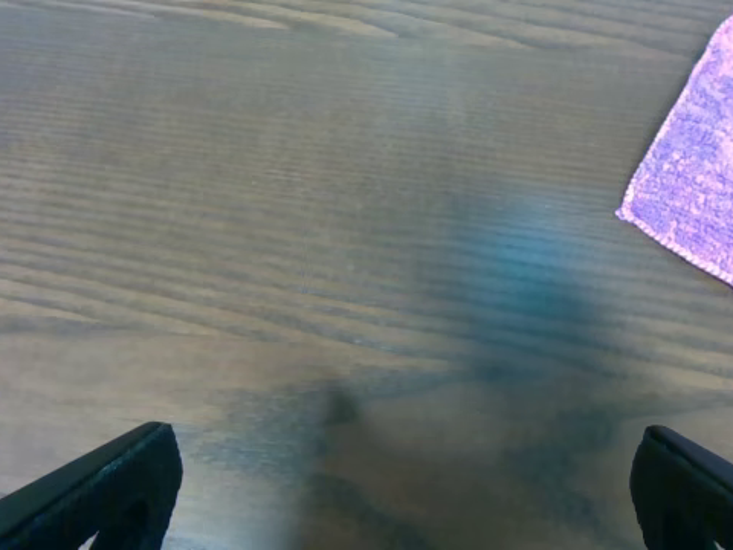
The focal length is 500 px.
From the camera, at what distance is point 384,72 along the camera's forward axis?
10.23 inches

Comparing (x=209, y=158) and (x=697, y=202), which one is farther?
(x=209, y=158)

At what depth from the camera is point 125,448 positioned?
3.26 inches

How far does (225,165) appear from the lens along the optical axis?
23.6 centimetres

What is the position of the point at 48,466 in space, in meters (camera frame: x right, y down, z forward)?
(-0.109, 0.066, 0.178)

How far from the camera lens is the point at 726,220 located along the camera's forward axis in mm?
202

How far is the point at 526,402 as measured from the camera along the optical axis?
0.175m

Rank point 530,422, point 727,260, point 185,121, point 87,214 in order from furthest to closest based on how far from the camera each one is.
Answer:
point 185,121, point 87,214, point 727,260, point 530,422

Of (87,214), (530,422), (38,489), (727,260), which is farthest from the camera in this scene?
(87,214)

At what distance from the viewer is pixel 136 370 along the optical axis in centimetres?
19.2

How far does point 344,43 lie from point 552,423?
0.721ft

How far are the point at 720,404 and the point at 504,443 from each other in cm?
8.1

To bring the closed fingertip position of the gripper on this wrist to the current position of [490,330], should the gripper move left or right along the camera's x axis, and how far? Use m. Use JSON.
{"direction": "right", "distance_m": 0.042}

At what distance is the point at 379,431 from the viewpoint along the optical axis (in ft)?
0.572

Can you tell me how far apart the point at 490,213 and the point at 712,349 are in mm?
101

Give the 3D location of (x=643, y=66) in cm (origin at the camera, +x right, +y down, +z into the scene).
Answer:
(14.7, -11.1, 25.2)

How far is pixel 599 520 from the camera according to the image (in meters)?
0.156

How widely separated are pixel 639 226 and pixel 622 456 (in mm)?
98

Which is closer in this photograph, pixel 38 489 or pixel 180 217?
pixel 38 489

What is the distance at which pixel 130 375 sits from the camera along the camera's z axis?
19.1 centimetres

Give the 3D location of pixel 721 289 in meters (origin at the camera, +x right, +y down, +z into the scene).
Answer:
(0.144, 0.006, 0.190)

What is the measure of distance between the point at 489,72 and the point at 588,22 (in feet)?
0.240

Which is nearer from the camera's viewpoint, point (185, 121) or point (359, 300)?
point (359, 300)

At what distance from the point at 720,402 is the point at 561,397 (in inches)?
2.27

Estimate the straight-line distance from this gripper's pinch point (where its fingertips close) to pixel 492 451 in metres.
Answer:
0.087

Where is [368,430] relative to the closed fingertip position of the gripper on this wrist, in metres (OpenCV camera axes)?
(-0.005, 0.021, 0.080)

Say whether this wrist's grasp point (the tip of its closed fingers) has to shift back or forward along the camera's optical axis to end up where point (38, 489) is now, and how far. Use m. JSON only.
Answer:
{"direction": "back", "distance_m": 0.025}
